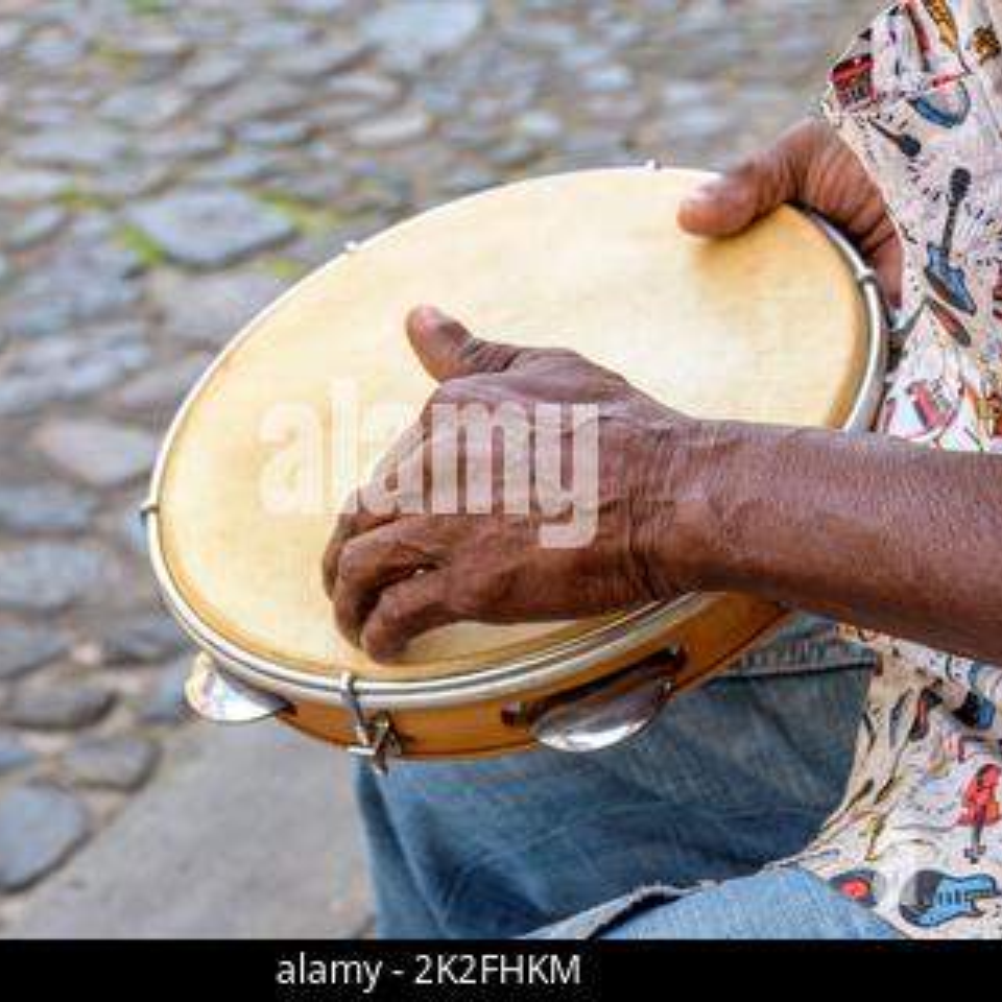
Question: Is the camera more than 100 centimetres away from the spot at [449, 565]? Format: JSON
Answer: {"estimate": false}

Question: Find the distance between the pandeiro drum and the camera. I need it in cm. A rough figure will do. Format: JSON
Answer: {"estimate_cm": 94}

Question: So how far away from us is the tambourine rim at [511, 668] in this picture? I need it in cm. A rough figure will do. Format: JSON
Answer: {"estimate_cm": 81}

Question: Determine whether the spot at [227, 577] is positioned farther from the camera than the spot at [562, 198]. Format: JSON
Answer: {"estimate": false}

